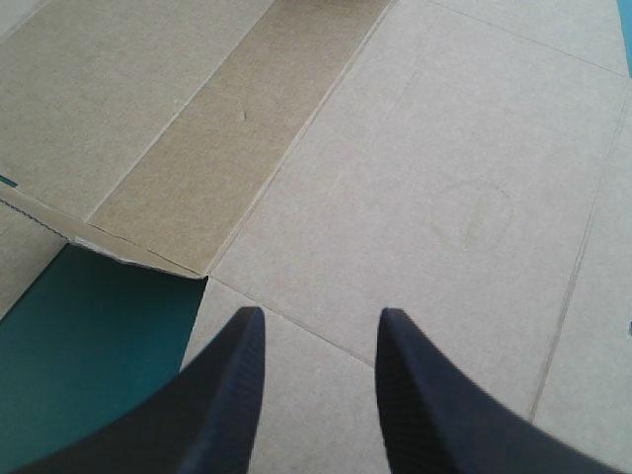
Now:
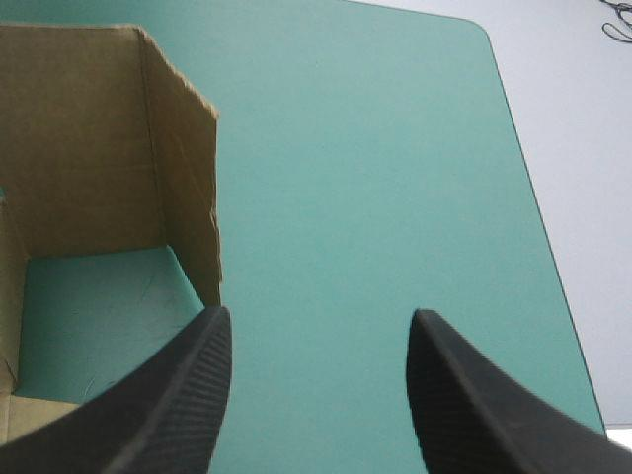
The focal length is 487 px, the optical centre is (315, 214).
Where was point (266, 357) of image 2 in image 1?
[510, 226]
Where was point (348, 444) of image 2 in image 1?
[616, 349]
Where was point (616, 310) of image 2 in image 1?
out of view
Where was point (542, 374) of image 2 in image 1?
out of view
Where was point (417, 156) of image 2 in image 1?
out of view
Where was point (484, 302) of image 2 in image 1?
out of view
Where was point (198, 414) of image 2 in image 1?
on the gripper
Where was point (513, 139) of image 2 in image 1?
out of view
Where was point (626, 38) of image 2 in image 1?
out of view
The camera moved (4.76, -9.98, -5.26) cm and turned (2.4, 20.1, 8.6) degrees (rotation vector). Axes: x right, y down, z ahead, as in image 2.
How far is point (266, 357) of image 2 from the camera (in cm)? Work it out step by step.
Match in image 1: (510, 226)
Lens distortion: small
Without the rotation = (510, 226) rotated by (-2.4, -20.1, -8.6) degrees = (331, 230)
Disparity in y = 230 - 357 = -127 px
Pixels from centre = 230 - 214 = 16 px
Depth = (focal length * move down - pixels from centre * move ahead) / disparity = (487 * (-9.98) - 16 * (-5.26)) / (-127) = (-4860.26 - (-84.16)) / (-127) = -4776.1 / (-127) = 37.6 cm
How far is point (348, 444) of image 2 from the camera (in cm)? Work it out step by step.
Match in image 1: (616, 349)
Lens distortion: small
Without the rotation = (616, 349) rotated by (-2.4, -20.1, -8.6) degrees = (433, 322)
Disparity in y = 322 - 444 = -122 px
Pixels from centre = 322 - 214 = 108 px
Depth = (focal length * move down - pixels from centre * move ahead) / disparity = (487 * (-9.98) - 108 * (-5.26)) / (-122) = (-4860.26 - (-568.08)) / (-122) = -4292.18 / (-122) = 35.2 cm
